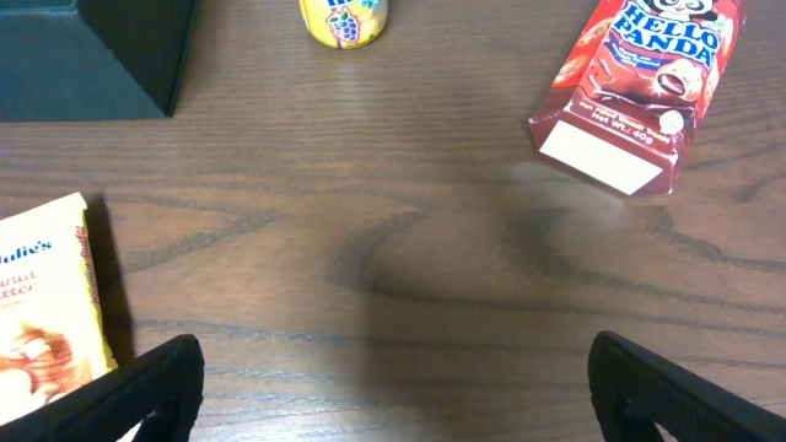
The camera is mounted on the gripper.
(1) If a text caption were centered exactly between the red packet at (x=618, y=117) and the yellow packet at (x=55, y=355), on which side of the caption would the red packet at (x=618, y=117) be: right or left?
Solution: right
(2) If the arm picks up the yellow packet at (x=55, y=355) and sets it down on the red packet at (x=618, y=117), is its sideways motion in the image rightward?
Solution: yes
